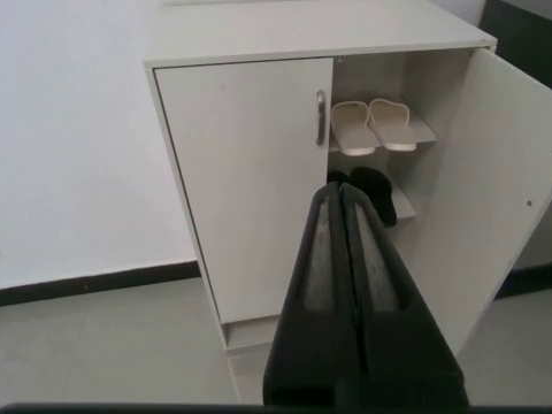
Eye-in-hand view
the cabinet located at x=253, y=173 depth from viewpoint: 28.2 inches.
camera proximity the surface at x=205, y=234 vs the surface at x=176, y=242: The surface at x=205, y=234.
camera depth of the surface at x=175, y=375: 43.6 inches.
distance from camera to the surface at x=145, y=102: 35.9 inches.
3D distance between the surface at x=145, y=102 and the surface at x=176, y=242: 18.9 inches.
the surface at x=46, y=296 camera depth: 51.0 inches.
